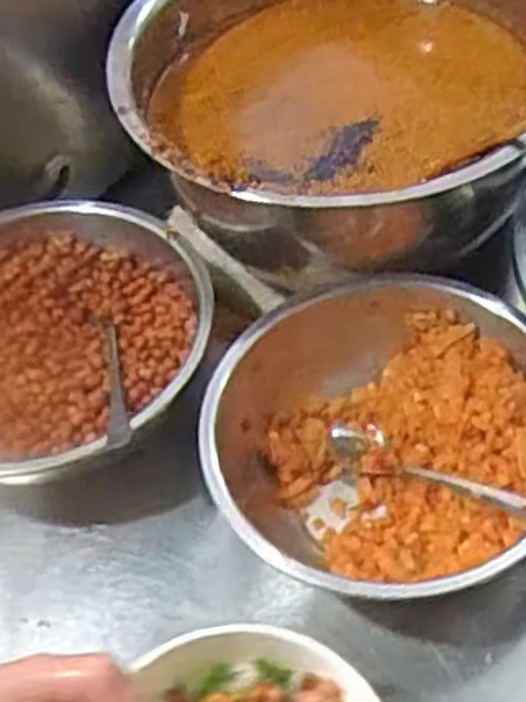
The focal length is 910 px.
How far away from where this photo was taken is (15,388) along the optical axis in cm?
59.5

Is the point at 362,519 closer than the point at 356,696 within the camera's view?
No

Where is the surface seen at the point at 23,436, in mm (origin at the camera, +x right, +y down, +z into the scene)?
(-142, 51, 568)

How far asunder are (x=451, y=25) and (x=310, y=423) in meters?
0.335

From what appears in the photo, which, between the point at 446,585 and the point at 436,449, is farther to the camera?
the point at 436,449

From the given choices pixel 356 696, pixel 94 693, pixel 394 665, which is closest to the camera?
pixel 94 693

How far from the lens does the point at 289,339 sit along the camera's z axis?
23.36 inches

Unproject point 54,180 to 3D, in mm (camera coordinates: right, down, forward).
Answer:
(-159, -132, 732)

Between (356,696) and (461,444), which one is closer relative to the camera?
(356,696)

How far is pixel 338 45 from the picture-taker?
73.3 centimetres

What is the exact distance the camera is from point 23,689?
0.386 meters

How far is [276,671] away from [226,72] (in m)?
0.465

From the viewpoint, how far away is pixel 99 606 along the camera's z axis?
564mm

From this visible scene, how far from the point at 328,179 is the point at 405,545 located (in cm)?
24.3

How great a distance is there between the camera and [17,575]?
57.1 cm

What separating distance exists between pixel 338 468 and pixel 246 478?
0.060 metres

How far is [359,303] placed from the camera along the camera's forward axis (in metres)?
0.587

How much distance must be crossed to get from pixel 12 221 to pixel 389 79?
0.309 m

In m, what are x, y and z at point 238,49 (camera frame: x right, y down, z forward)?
(-0.018, -0.236, 0.724)

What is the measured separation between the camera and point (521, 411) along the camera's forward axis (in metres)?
0.529

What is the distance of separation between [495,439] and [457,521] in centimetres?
5.3

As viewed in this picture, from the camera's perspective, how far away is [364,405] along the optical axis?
609 millimetres

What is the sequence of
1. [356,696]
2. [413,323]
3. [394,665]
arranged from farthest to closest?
[413,323], [394,665], [356,696]
